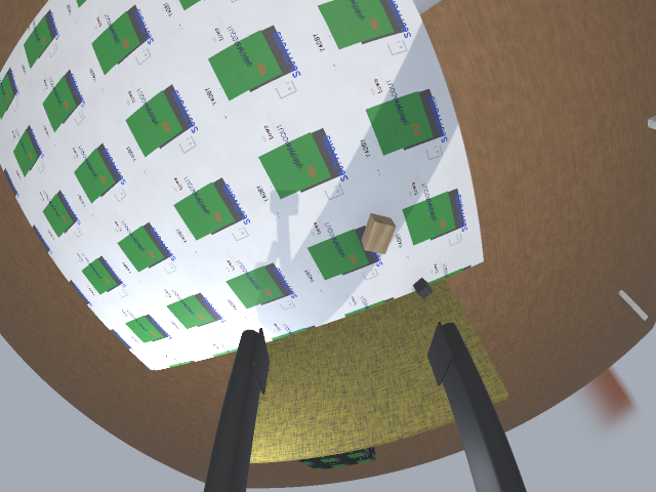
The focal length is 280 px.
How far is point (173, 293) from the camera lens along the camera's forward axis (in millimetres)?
469

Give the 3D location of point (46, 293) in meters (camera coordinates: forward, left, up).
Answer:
(1.324, 2.109, -0.357)

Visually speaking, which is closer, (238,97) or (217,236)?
(238,97)

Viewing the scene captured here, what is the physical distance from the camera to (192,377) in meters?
1.729

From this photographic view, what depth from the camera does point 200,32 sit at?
0.267 meters

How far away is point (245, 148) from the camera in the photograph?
1.161 feet

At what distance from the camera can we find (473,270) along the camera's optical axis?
1.360 meters

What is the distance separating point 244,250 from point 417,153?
30.1cm

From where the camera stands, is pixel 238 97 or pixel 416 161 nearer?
pixel 238 97

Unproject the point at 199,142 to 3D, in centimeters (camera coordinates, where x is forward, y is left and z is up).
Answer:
(34.4, 17.9, 14.3)

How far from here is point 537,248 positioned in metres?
1.321

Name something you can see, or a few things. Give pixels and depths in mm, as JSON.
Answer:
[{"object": "block", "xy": [378, 234], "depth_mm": 394}]

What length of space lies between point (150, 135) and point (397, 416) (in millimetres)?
806

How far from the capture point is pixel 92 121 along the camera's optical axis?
0.303 meters

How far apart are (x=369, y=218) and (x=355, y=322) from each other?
2.153 feet

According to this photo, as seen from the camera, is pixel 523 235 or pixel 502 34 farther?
pixel 523 235

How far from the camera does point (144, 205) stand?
0.382 m

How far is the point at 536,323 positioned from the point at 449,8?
2.091 m
